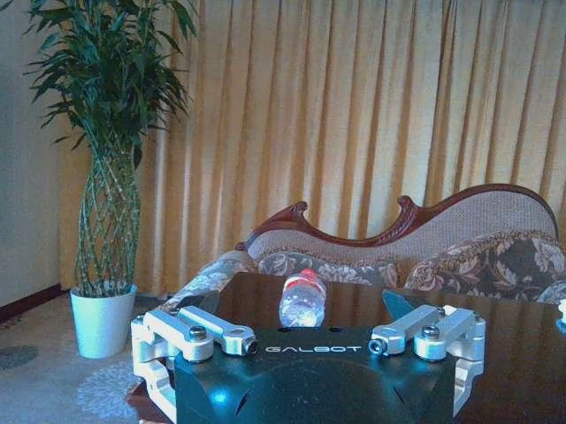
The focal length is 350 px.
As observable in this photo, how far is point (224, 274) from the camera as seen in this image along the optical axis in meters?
1.474

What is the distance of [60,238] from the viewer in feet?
8.515

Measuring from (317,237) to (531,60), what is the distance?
1886 millimetres

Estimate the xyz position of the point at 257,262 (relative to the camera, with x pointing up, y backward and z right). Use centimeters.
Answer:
(-23.0, -170.6, -13.0)

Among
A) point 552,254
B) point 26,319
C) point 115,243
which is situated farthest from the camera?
point 26,319

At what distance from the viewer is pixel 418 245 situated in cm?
185.0

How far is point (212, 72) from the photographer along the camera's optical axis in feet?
7.932

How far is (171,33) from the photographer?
7.815 feet

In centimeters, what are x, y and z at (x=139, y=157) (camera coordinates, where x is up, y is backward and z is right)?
(33.7, -201.7, -84.2)

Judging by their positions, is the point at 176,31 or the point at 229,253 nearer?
the point at 229,253

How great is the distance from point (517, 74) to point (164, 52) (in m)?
2.385

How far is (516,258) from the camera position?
5.184ft

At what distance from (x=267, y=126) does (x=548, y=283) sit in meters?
1.822

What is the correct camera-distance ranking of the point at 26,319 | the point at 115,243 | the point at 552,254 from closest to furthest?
the point at 552,254, the point at 115,243, the point at 26,319

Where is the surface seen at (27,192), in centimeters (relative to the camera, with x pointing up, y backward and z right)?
(15.6, -229.8, -170.6)

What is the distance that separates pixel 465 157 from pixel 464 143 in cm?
9.7

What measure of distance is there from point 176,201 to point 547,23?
2.759m

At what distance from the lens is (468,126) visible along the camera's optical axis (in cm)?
236.4

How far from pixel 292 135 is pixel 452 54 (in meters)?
1.191

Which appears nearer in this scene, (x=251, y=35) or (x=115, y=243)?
(x=115, y=243)

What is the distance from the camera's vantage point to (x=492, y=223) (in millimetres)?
1781

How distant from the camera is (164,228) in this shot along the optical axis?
2.543 meters

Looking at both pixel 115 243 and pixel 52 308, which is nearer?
pixel 115 243
